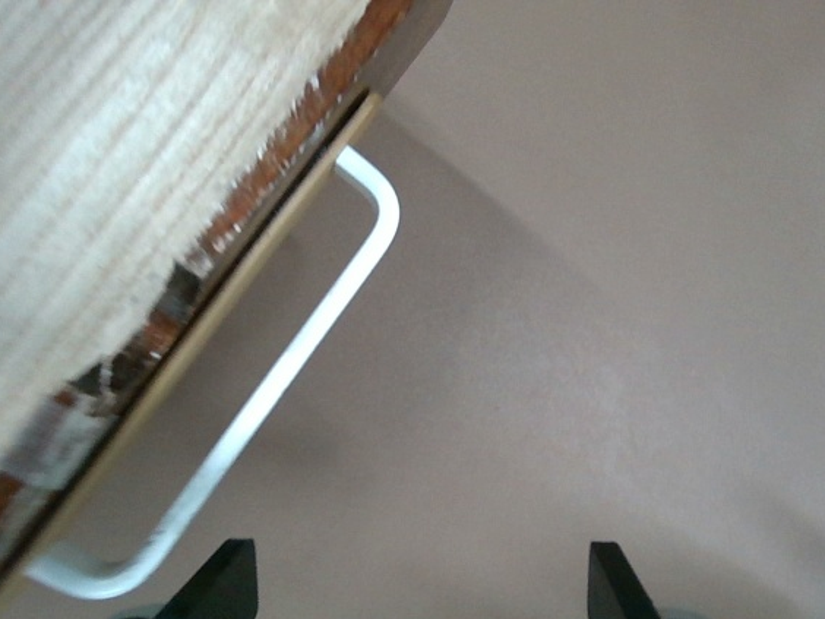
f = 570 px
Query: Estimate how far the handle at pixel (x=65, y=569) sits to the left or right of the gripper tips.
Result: That's 10.9 cm left.
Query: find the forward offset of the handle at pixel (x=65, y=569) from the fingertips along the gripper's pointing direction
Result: Roughly 0.6 cm.
